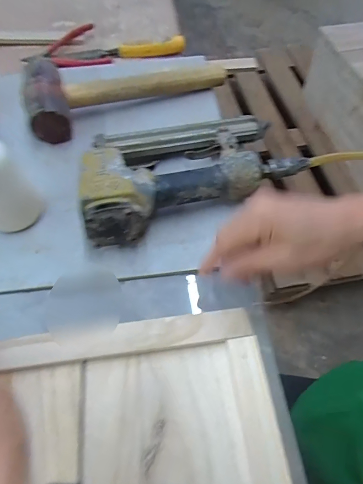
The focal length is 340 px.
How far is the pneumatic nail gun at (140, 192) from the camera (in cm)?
38.5
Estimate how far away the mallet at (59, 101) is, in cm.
47.8
